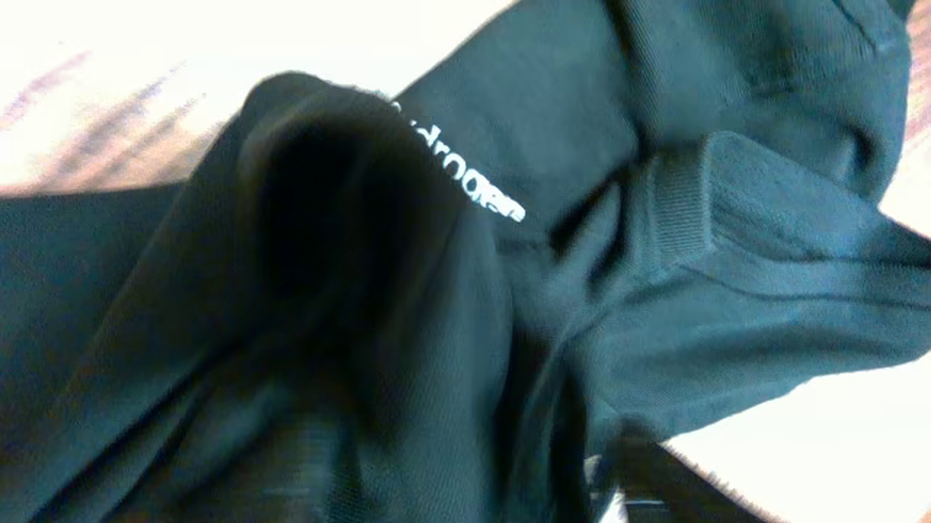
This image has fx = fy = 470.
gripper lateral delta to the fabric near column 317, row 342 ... Left 4.0 cm
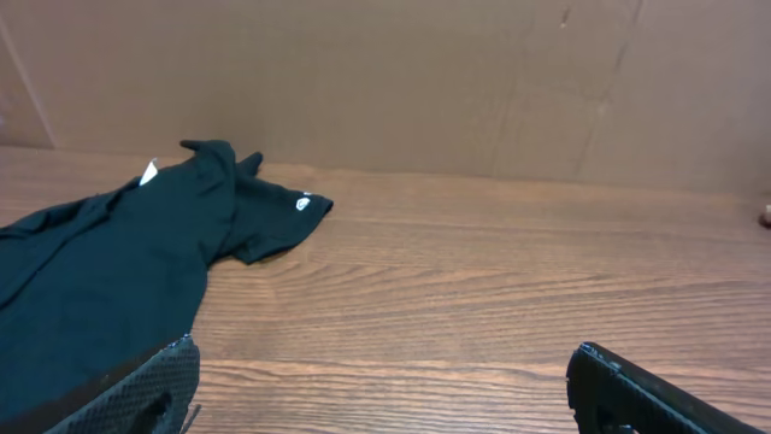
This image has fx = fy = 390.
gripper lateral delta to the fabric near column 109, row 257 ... Left 22.9 cm
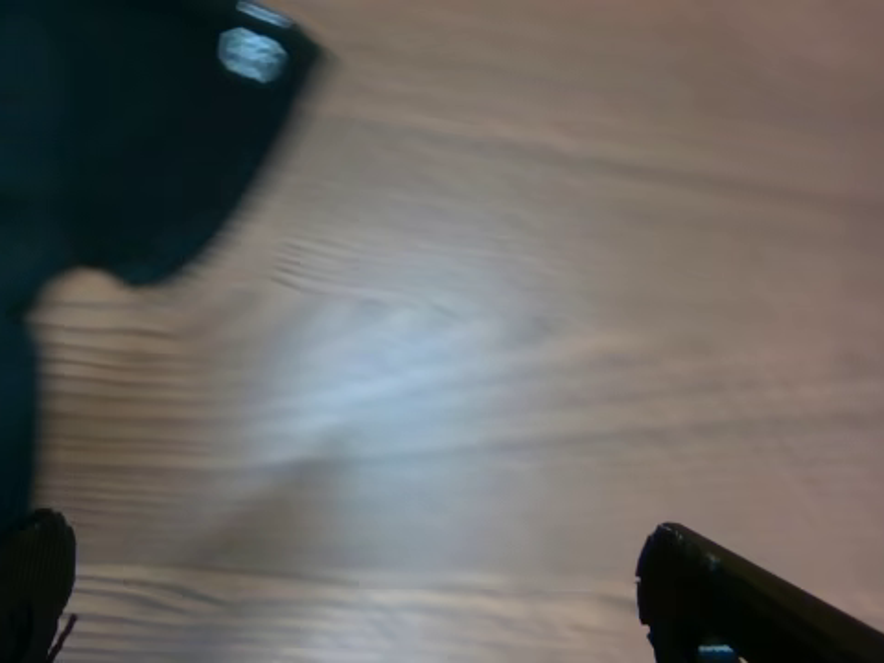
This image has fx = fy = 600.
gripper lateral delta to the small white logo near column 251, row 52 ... Left 5.0 cm
